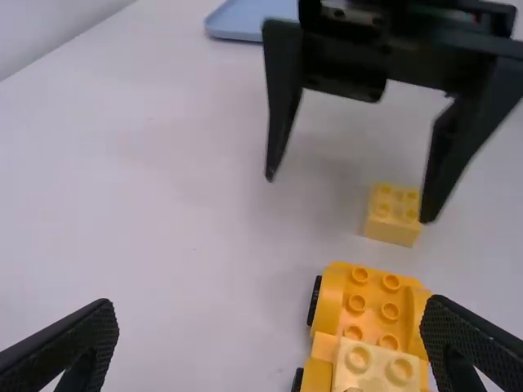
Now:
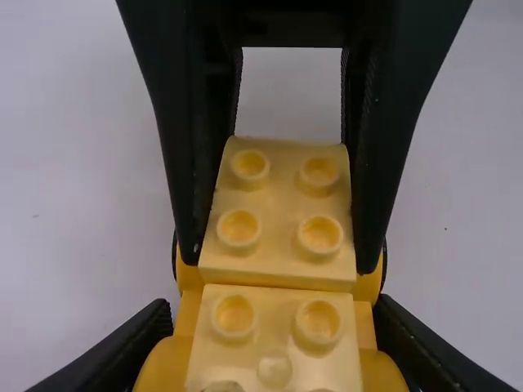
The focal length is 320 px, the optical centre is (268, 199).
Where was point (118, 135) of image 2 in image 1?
[242, 199]
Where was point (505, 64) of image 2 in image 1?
out of view
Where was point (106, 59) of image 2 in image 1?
[235, 133]
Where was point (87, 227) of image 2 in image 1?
[223, 262]
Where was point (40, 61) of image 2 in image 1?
[192, 130]
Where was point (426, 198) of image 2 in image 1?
[454, 287]
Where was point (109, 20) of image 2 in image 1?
[238, 98]
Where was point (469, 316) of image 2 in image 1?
hidden
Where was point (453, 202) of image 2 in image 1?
[474, 295]
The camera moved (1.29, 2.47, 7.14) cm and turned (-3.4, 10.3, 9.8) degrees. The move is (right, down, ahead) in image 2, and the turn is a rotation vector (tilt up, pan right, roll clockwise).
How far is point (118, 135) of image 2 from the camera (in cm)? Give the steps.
Match in image 1: (242, 199)
Lens distortion: small
Corrected for the turn = (242, 199) rotated by (3.4, -10.3, -9.8) degrees = (182, 189)
Parallax in x = 182 - 118 = 64 px
Pixels from centre = 182 - 268 = -86 px
Depth = (focal length × move right - pixels from centre × move ahead) / parallax = (320 × 1.29 - (-86) × 7.14) / 64 = (412.8 - (-614.04)) / 64 = 1026.84 / 64 = 16.0 cm
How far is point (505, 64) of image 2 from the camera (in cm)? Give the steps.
Match in image 1: out of view, so can't triangulate
Depth ≈ 21.1 cm
